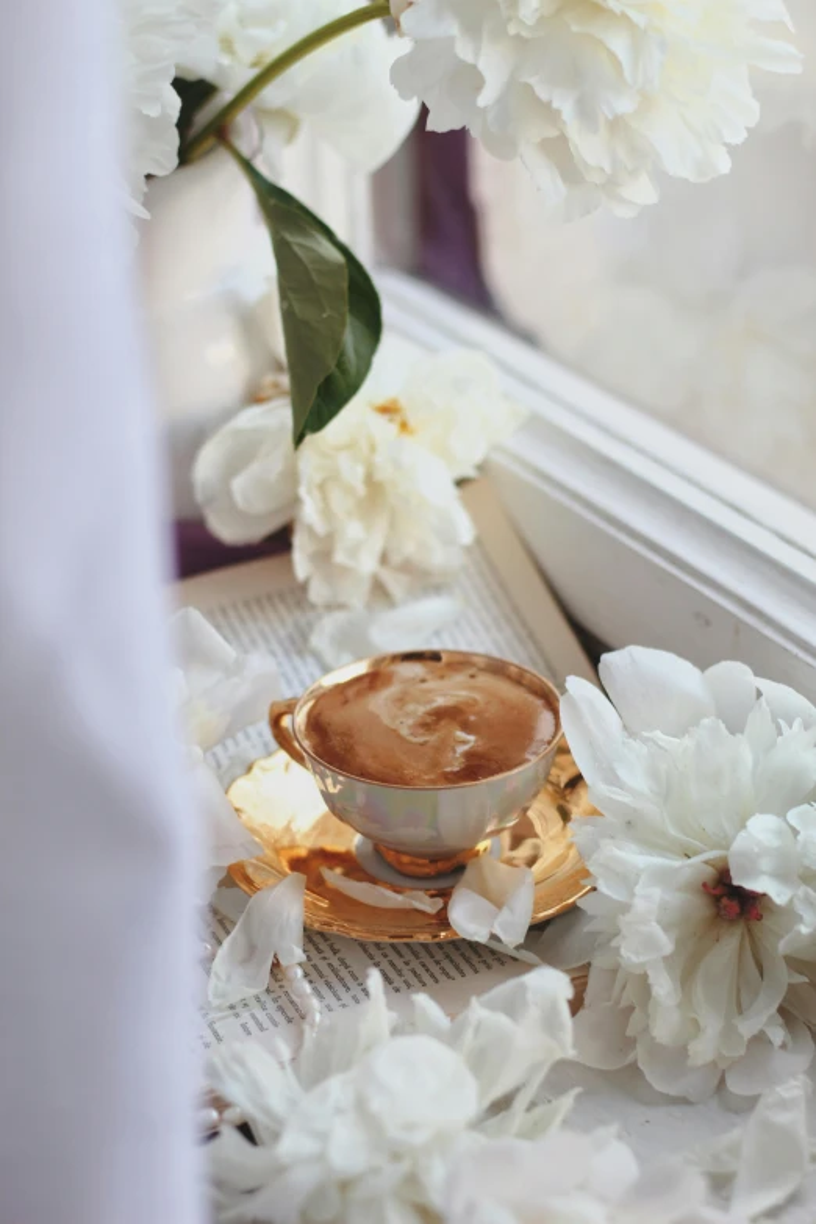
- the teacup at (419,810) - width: 9 cm
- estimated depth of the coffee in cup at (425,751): 74 cm
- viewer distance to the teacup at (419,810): 73 cm
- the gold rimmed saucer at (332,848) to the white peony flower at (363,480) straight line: 19 cm
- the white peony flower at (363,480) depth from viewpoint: 91 cm
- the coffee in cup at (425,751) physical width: 10 cm
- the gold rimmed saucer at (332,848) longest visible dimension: 13 cm
